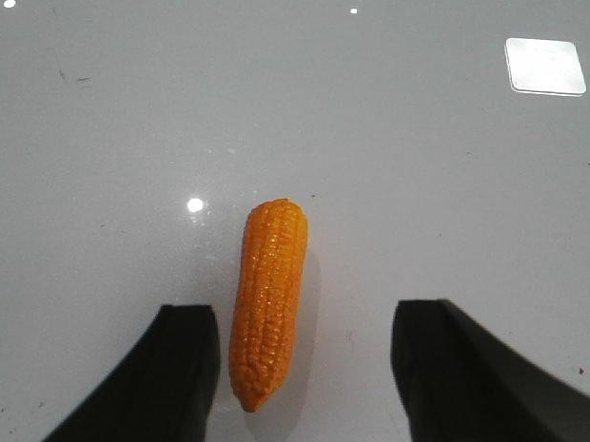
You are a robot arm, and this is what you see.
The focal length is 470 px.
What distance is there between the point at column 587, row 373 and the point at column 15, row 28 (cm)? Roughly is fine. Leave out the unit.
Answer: 57
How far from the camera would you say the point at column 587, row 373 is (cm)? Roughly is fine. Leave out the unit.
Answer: 31
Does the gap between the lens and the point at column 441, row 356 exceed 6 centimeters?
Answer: Yes
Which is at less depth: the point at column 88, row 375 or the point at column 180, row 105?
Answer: point at column 88, row 375
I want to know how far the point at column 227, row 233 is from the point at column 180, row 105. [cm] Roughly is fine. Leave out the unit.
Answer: 14
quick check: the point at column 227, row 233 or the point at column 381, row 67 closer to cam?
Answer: point at column 227, row 233
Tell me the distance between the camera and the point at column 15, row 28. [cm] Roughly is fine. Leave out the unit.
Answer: 46
